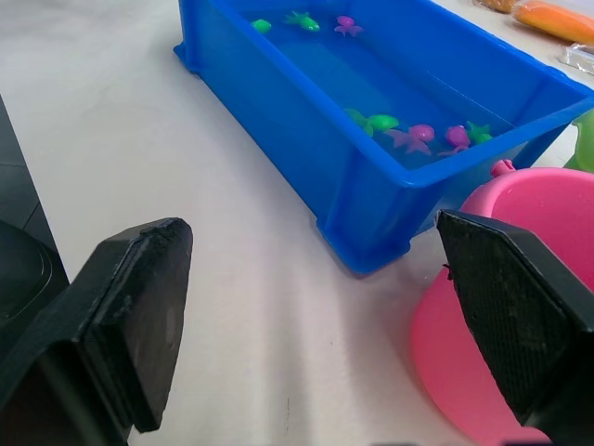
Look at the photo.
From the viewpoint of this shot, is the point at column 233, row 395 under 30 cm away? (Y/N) Y
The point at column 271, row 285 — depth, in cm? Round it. I'd estimate 19 cm.
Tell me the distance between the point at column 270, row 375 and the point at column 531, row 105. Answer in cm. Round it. Roughly 26 cm.
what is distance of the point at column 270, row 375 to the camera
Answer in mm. Estimated at 160 mm.
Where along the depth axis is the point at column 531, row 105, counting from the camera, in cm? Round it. The camera is 26 cm from the point at column 531, row 105.
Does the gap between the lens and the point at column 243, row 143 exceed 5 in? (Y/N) Y
